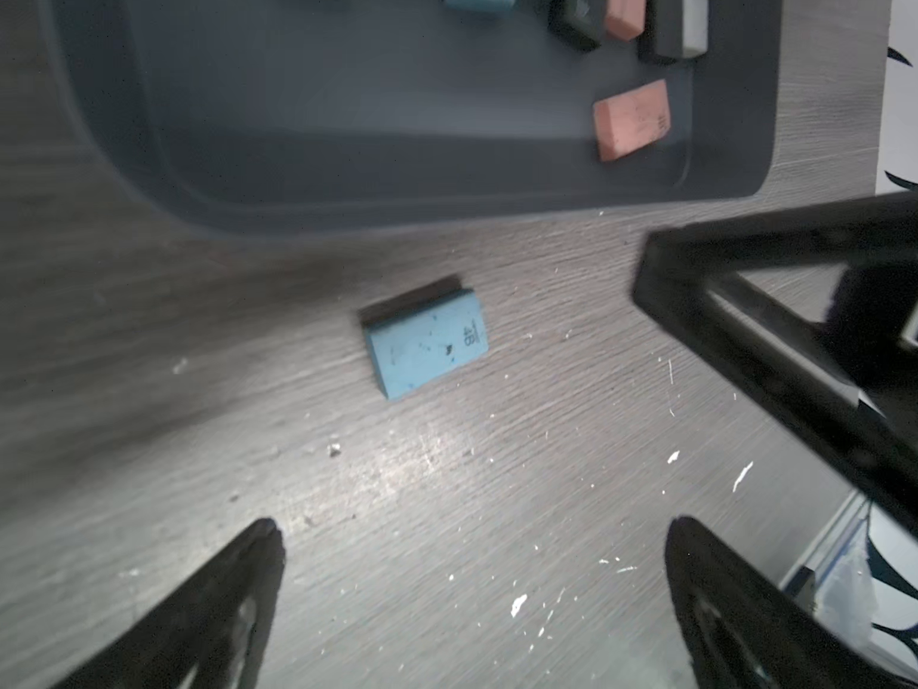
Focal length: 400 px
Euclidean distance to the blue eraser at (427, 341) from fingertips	66 millimetres
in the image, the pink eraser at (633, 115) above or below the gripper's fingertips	above
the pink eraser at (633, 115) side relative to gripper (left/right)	right
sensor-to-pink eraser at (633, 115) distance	186 millimetres
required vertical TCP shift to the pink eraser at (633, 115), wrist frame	up: 82 millimetres
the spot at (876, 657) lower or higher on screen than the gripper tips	lower
